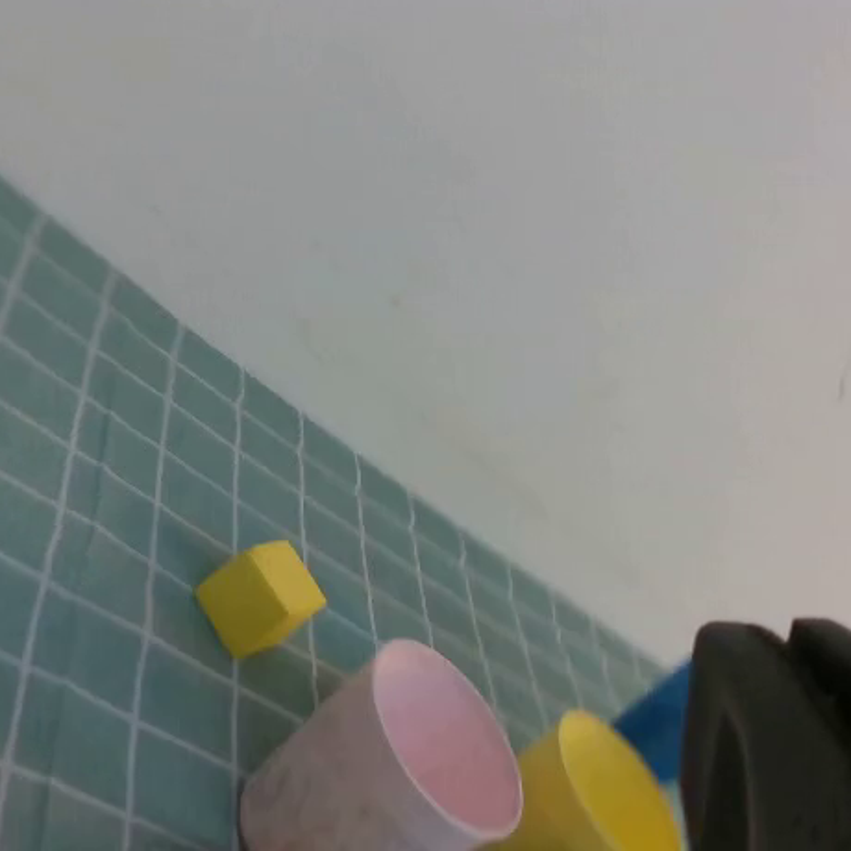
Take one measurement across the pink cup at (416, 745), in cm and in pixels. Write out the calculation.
Physical span ≈ 9.1 cm
Opposite edges: (283, 745), (507, 745)
Span in the image = 507 - 283 = 224 px
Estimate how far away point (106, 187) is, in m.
0.595
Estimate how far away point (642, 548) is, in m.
0.786
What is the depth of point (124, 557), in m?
0.464
